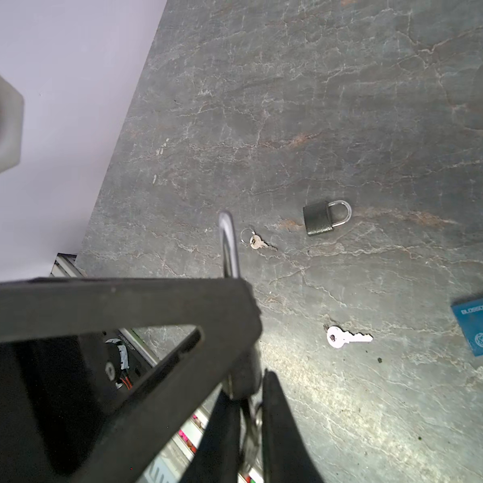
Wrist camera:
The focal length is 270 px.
Operator: Sideways bump of the grey padlock with the gripper: trailing edge is left or right, camera view?
Robot: left
Operator: Which half of the photo, right or left, would you crop off to keep the grey padlock?
Robot: left
Operator: Sorting detections by x descending, would the key at (337,336) come before or after an object sitting exactly at the image centre?
Robot: before
